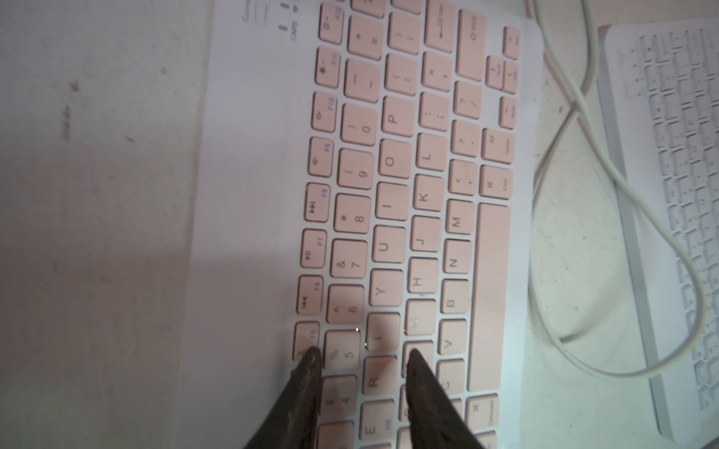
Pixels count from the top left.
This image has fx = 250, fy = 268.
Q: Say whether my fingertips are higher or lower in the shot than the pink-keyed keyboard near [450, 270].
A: Lower.
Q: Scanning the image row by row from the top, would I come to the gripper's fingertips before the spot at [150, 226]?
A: No.
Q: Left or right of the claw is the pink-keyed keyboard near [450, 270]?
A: Right.
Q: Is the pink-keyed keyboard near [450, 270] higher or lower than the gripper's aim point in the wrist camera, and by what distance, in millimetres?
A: Up: 22 millimeters.
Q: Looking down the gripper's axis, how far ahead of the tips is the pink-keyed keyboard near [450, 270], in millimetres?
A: About 24 millimeters.
